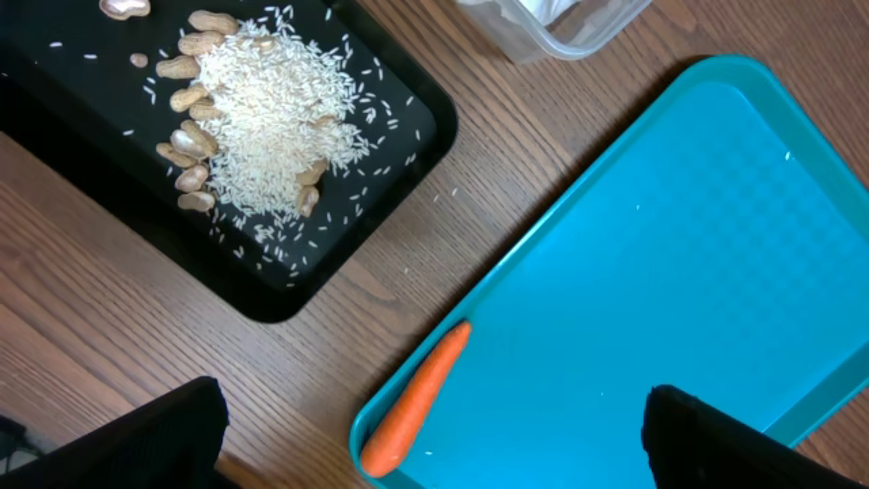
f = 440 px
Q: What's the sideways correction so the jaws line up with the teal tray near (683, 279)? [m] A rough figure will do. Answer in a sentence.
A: My estimate is 0.19 m to the right.
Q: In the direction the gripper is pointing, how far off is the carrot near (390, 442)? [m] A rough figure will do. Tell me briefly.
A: 0.15 m.
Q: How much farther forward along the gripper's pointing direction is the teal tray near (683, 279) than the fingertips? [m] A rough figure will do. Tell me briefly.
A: Approximately 0.22 m.
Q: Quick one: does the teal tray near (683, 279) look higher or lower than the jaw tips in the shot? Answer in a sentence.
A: The teal tray near (683, 279) is higher in the shot.
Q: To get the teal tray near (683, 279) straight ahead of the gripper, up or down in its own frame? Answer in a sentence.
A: Move the gripper down.
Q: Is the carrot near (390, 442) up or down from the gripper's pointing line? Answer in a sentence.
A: Move the gripper down.
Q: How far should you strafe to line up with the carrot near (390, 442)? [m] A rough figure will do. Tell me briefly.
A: About 0.03 m to the left.
